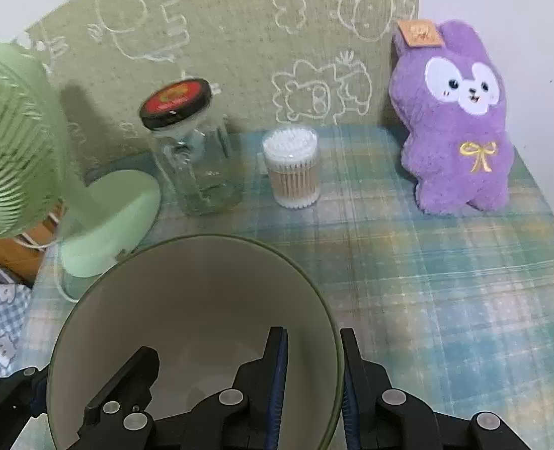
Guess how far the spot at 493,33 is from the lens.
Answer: 10 inches
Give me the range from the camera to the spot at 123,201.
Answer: 15 inches
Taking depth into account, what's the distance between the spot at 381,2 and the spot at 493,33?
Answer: 6 inches
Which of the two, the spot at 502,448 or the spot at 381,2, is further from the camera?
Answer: the spot at 381,2
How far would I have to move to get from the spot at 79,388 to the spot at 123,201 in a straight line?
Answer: 12 inches
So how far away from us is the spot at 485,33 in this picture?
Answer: 10 inches
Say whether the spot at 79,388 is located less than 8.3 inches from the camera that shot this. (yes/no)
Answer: yes
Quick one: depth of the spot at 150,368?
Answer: 5 inches
